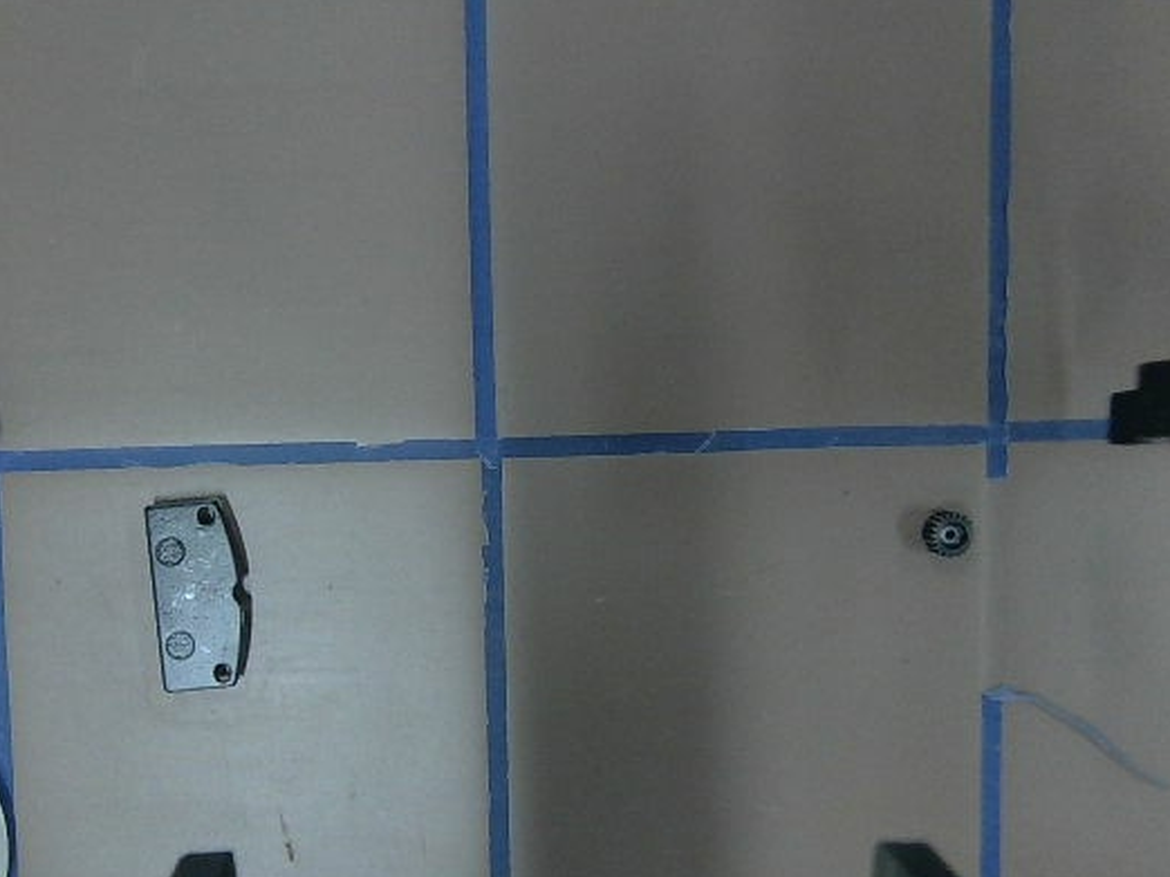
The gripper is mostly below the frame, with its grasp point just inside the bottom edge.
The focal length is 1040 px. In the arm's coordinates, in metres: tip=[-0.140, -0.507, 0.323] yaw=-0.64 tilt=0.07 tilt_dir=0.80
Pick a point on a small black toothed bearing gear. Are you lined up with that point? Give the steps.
Small black toothed bearing gear: pixel (946, 530)
Where the gripper would land: (493, 583)
Gap right in the picture ~ 0.215 m
Gap up in the picture ~ 0.021 m
Picture right, in the arm's axes = (cos(yaw), sin(yaw)) = (cos(-0.64), sin(-0.64)) = (0.802, -0.597)
Picture up, in the arm's axes = (-sin(yaw), cos(yaw)) = (0.597, 0.802)
Move = gap right * picture right + gap up * picture up = 0.215 * (0.802, -0.597) + 0.021 * (0.597, 0.802) = (0.185, -0.112) m
Goal = tip + move = (-0.140, -0.507) + (0.185, -0.112) = (0.045, -0.619) m
Length of the move = sqrt(0.185**2 + (-0.112)**2) = 0.216 m
Lined up (within 0.02 m)? 0.216 >= 0.02, so no
